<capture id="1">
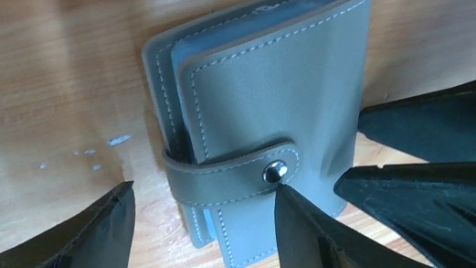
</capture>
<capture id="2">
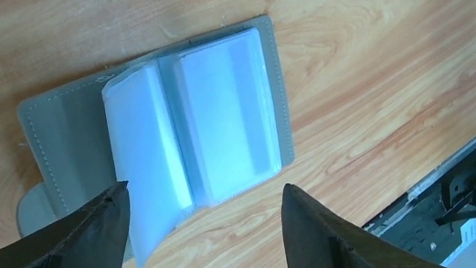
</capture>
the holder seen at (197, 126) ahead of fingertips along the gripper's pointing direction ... 6.8 centimetres
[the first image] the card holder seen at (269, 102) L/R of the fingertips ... Right
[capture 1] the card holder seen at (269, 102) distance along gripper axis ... 1.0 centimetres
